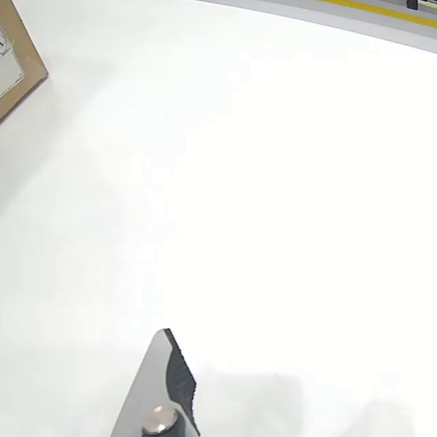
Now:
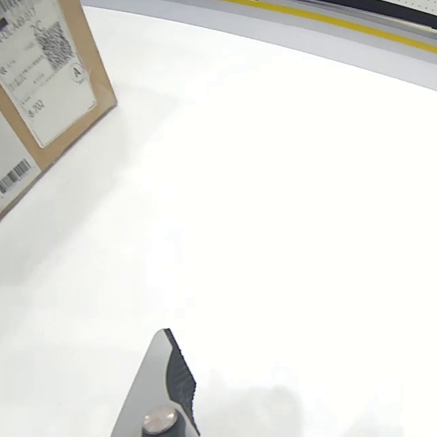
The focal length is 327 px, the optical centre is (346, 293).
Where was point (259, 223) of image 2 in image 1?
[203, 187]
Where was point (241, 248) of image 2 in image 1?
[184, 214]
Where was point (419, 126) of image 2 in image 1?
[376, 79]
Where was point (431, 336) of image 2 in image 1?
[394, 293]
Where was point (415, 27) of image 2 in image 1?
out of view
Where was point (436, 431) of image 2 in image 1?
[402, 389]
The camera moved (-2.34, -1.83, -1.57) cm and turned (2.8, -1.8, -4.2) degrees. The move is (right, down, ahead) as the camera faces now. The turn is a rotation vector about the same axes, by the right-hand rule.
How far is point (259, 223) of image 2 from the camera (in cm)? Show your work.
In image 1: (203, 187)
Lens distortion: small
Corrected for the turn = (203, 187) rotated by (-2.8, 1.8, 4.2) degrees = (224, 196)
Disparity in x = 224 − 259 = -35 px
Pixels from centre = 224 − 346 = -122 px
Depth = (focal length × move right − pixels from centre × move ahead) ÷ disparity = (327 × (-2.34) − (-122) × (-1.57)) ÷ (-35) = (-765.18 − 191.54) ÷ (-35) = -956.72 ÷ (-35) = 27.3 cm
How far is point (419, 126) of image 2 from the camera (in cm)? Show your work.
In image 1: (376, 79)
Lens distortion: too large to triangulate
Depth by eye ≈ 35.7 cm
